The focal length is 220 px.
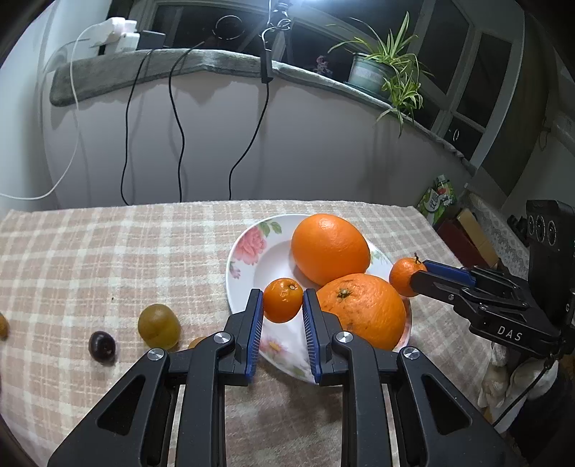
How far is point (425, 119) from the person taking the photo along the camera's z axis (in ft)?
4.654

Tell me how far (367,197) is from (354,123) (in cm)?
26.9

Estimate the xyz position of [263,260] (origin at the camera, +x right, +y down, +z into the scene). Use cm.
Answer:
(-1.8, 2.0, 20.3)

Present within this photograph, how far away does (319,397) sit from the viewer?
0.448 ft

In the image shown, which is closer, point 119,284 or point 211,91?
point 119,284

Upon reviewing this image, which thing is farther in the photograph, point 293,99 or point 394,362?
point 293,99

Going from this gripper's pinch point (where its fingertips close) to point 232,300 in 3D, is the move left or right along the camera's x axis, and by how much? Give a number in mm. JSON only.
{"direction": "left", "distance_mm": 35}

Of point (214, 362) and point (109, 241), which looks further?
point (109, 241)

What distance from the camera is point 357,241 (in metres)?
0.184

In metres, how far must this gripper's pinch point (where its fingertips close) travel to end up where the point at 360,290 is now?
0.052

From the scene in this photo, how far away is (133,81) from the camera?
233 mm

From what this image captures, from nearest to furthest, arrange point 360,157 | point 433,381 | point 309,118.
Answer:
point 433,381 → point 309,118 → point 360,157

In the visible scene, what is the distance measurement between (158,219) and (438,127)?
222.8 centimetres

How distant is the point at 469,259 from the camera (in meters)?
0.612

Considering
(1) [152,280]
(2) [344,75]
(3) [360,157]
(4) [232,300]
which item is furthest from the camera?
(2) [344,75]

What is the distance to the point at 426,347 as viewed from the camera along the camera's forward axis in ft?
0.619

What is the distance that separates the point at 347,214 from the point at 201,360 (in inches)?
12.55

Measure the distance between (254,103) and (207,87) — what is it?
96 millimetres

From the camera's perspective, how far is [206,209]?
0.853 ft

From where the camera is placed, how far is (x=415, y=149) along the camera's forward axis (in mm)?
575

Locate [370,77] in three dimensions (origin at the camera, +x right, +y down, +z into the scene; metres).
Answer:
(0.226, -0.418, 0.426)

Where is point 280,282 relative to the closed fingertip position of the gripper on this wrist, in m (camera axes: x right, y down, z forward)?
(-0.001, -0.010, -0.007)

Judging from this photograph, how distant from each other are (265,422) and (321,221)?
16.9 cm

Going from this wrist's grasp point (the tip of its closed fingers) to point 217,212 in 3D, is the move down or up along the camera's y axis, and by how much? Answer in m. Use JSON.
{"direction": "up", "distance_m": 0.068}

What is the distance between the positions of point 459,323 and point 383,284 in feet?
0.722

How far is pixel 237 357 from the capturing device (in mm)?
73

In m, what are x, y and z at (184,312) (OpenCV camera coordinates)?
(-0.081, 0.060, 0.161)
